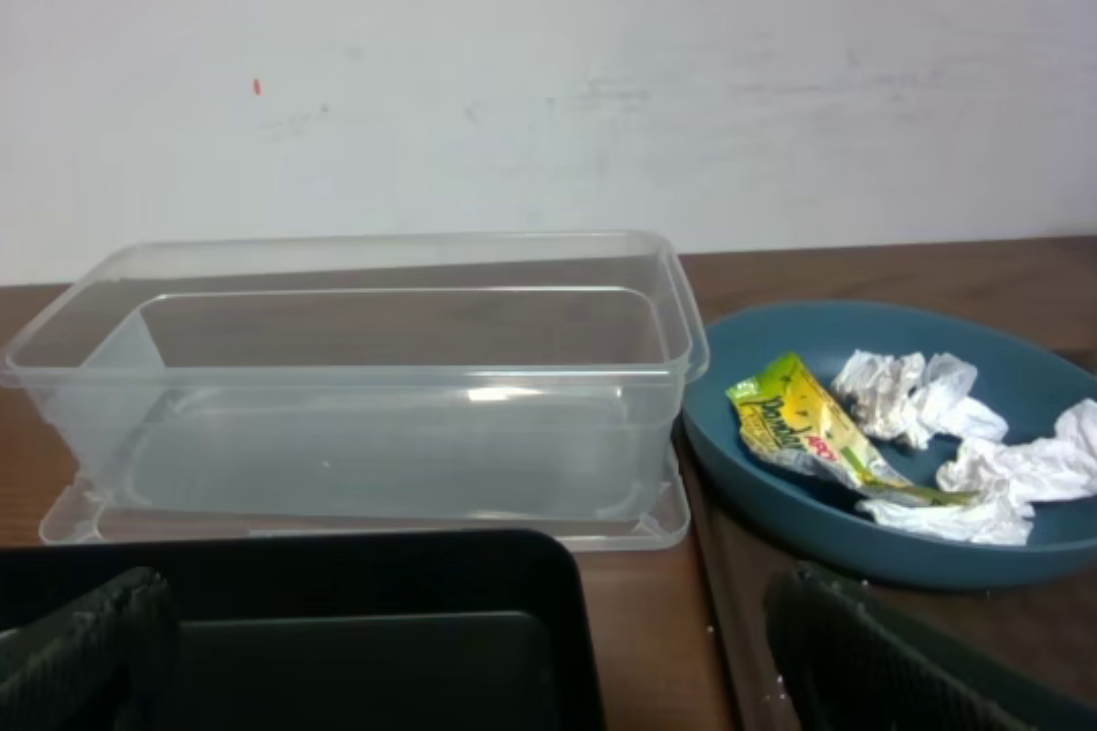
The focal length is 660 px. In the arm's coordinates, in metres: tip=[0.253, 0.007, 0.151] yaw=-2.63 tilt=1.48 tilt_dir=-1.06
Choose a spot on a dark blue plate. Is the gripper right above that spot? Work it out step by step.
Dark blue plate: pixel (1033, 384)
Spot straight below the gripper: below the picture
Error right in the picture ≈ 0.289 m
Error up in the picture ≈ 0.219 m
Picture right, in the arm's axes = (cos(yaw), sin(yaw)) = (cos(-2.63), sin(-2.63)) = (-0.872, -0.490)
Picture up, in the arm's axes = (-sin(yaw), cos(yaw)) = (0.490, -0.872)
Move = error right * picture right + error up * picture up = 0.289 * (-0.872, -0.490) + 0.219 * (0.490, -0.872) = (-0.145, -0.333) m
Target = tip + move = (0.253, 0.007) + (-0.145, -0.333) = (0.108, -0.326) m
Distance to move = sqrt((-0.145)^2 + (-0.333)^2) = 0.363 m
Lined up (within 0.02 m)? 0.363 >= 0.02, so no
